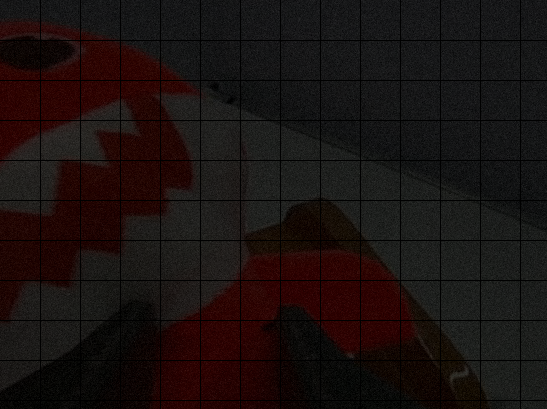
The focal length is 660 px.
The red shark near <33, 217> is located two inches from the end effector's fingertips.
